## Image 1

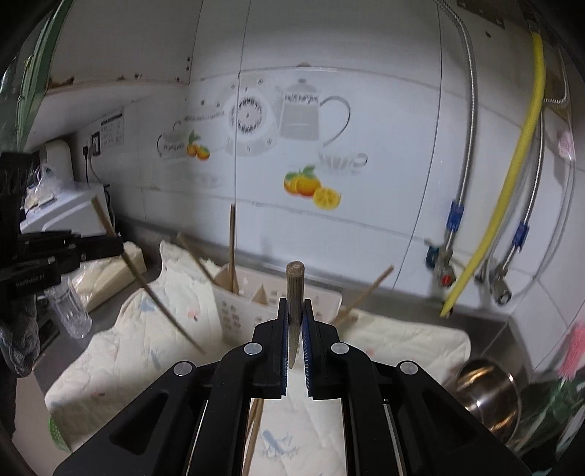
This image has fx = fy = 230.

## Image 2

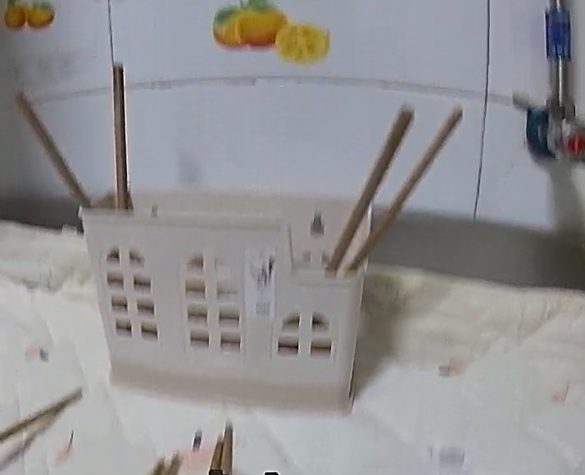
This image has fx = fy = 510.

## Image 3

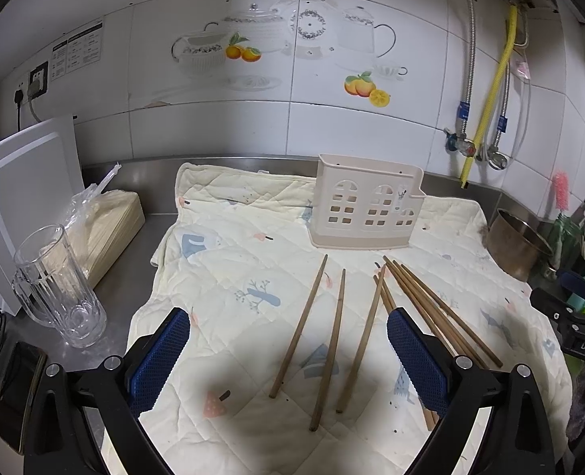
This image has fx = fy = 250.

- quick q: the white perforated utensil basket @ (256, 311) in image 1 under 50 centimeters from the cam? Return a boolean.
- true
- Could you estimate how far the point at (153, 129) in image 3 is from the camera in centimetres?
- About 40.4 centimeters from the camera.
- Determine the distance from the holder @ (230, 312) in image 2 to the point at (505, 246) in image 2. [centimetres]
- I'd say 24.5 centimeters.
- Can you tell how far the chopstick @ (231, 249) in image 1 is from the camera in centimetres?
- Looks like 36.0 centimeters.
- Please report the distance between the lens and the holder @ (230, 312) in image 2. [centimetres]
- Around 32.7 centimeters.
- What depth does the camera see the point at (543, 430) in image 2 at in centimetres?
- Estimated at 32.8 centimeters.
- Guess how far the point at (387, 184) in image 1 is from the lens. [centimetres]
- 31.5 centimeters, roughly.
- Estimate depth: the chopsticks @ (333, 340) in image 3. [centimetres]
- Roughly 26.0 centimeters.
